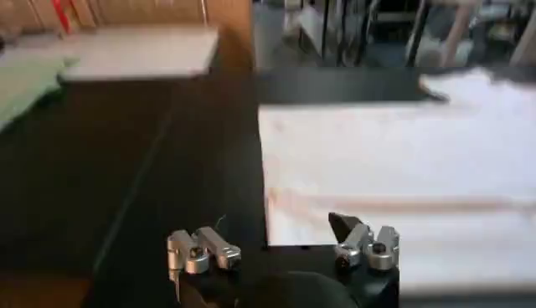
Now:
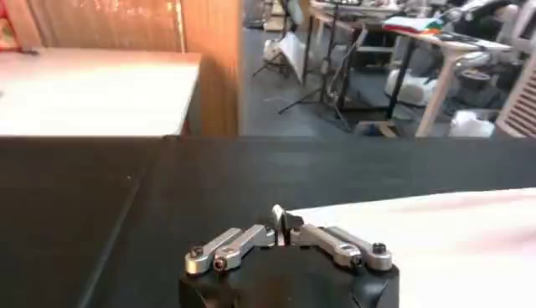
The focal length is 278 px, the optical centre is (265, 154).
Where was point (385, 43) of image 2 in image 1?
[407, 8]
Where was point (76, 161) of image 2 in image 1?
[138, 91]
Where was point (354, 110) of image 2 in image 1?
hidden
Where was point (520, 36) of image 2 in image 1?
out of view
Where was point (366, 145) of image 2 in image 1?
[340, 75]
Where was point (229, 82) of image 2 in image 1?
[244, 46]
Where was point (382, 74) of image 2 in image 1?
[402, 41]
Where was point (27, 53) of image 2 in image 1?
[87, 34]
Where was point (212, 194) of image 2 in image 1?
[225, 103]
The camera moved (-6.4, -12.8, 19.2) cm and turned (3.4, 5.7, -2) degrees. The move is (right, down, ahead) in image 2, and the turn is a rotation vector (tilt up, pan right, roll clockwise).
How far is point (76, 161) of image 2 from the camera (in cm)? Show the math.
In image 1: (138, 91)
Lens distortion: small
With the camera's turn undone = (138, 91) rotated by (-3.4, -5.7, 2) degrees = (107, 100)
Parallax in y = 100 − 161 = -61 px
Pixels from centre = 100 − 154 = -54 px
Depth = (focal length × move down − pixels from centre × move ahead) ÷ parallax = (278 × (-12.8) − (-54) × 19.2) ÷ (-61) = (-3558.4 − (-1036.8)) ÷ (-61) = -2521.6 ÷ (-61) = 41.3 cm
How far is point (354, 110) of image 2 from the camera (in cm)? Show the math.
In image 1: hidden, so can't triangulate
Estimated depth ≈ 254.5 cm
